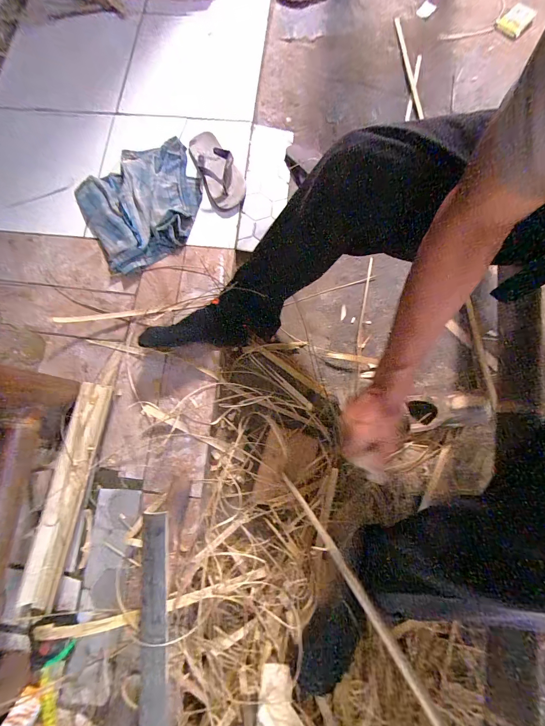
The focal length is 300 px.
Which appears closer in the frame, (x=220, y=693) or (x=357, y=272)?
(x=220, y=693)

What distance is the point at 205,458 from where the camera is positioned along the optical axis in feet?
2.22

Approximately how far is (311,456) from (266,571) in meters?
0.25

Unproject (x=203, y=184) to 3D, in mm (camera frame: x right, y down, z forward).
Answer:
(-174, -451, 768)

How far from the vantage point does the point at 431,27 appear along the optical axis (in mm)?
979

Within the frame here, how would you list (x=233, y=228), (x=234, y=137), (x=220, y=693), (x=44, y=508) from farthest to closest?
(x=234, y=137) → (x=233, y=228) → (x=44, y=508) → (x=220, y=693)

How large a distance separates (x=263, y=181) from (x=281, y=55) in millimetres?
462

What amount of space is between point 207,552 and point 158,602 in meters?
0.12

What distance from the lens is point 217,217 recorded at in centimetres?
78.6

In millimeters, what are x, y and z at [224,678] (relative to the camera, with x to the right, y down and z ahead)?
(-87, 578, 555)

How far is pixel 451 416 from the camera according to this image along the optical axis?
665mm

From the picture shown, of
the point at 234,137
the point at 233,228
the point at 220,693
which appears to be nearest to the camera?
the point at 220,693

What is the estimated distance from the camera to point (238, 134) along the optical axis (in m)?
0.88

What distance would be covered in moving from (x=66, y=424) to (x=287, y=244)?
1.953 feet

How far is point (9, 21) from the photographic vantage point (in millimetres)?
852

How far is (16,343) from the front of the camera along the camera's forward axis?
2.291 ft

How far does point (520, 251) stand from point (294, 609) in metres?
0.70

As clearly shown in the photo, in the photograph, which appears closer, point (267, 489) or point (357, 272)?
point (267, 489)

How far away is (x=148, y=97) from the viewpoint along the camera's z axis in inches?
43.33

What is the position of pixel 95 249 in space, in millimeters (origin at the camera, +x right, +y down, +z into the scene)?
(-448, -286, 768)

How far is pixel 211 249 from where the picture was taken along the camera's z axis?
0.77 metres

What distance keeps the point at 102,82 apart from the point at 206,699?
1668mm
